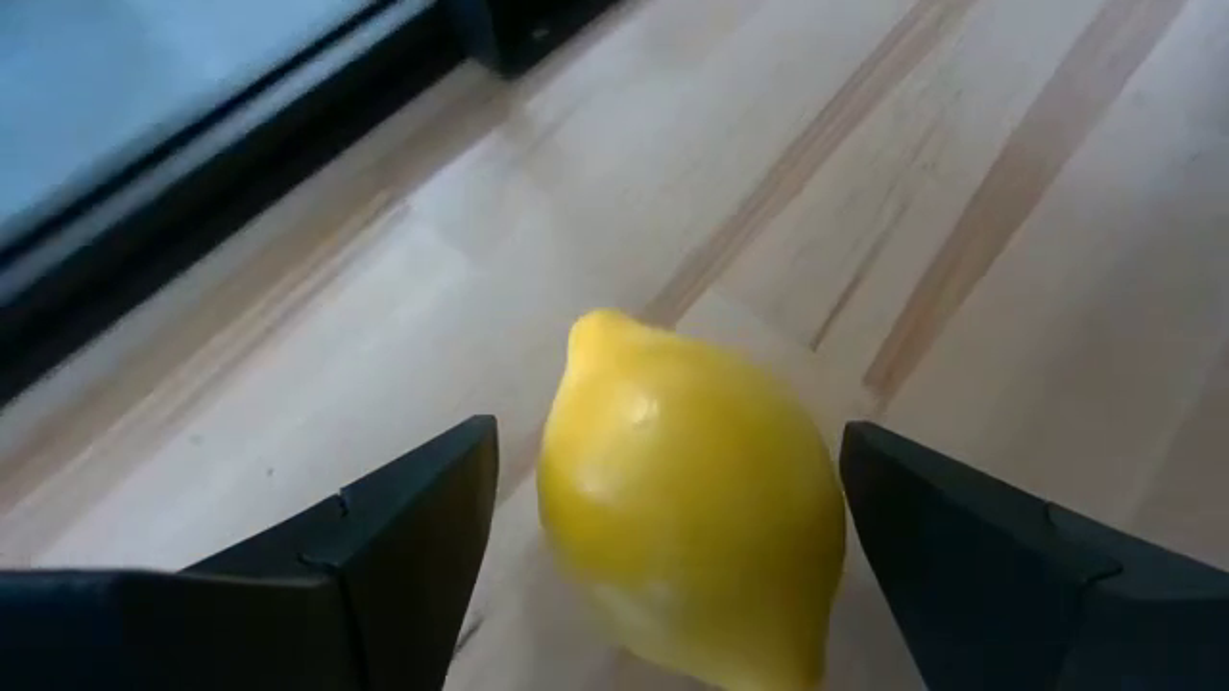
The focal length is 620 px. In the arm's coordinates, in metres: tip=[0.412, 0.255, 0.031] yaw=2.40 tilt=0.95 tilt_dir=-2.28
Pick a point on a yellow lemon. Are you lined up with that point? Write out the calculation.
Yellow lemon: at (694, 509)
Where the gripper would land if lowered vertically: (676, 459)
Error right in the image ≈ 0.001 m
Error up in the image ≈ -0.017 m
Image right, in the arm's axes = (cos(yaw), sin(yaw)) = (cos(2.40), sin(2.40)) = (-0.737, 0.675)
Image up, in the arm's axes = (-sin(yaw), cos(yaw)) = (-0.675, -0.737)
Move = error right × image right + error up × image up = 0.001 × (-0.737, 0.675) + (-0.017) × (-0.675, -0.737) = (0.011, 0.013) m
Goal = tip + move = (0.412, 0.255) + (0.011, 0.013) = (0.423, 0.268) m
Distance to move = √(0.011² + 0.013²) = 0.017 m
Lined up (within 0.02 m)? 0.017 < 0.02, so yes
